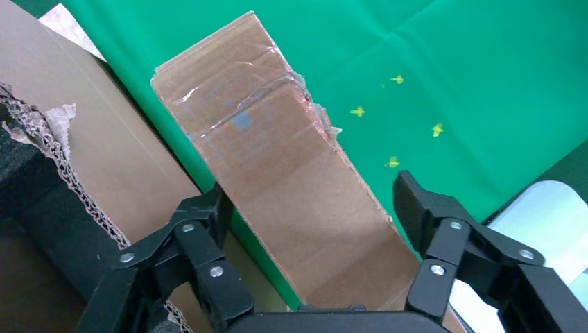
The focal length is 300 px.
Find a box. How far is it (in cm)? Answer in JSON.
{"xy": [277, 153], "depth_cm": 12.4}
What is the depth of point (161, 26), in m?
0.34
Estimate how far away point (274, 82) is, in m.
0.12
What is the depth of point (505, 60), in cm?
38.3
